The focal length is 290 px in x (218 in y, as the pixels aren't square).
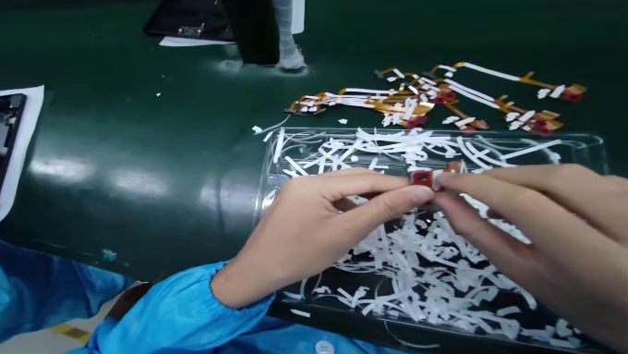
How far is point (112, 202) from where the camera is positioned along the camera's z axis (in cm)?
29.8

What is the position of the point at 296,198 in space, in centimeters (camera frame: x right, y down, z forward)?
(-1.2, 1.8, 18.0)

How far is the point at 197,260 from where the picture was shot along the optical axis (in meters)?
0.290

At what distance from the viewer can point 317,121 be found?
0.328 m

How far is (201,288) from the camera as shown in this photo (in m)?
0.189

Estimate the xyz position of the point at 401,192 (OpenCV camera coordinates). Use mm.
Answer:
(49, 12, 190)

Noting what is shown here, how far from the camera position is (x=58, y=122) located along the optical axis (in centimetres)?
33.6

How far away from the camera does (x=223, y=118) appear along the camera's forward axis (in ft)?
1.094

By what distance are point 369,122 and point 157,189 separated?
10.02 inches

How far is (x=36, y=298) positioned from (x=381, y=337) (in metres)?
0.479

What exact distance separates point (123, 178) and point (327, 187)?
0.875 feet

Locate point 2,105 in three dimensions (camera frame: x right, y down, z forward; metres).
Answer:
(-0.477, -0.149, 0.338)

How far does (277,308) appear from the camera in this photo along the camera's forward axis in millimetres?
276

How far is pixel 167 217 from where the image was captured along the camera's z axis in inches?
11.61

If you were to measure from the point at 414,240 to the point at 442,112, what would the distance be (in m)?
0.169

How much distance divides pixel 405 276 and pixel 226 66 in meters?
0.359

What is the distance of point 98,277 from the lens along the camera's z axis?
0.463 metres

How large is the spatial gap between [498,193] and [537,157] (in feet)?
0.647
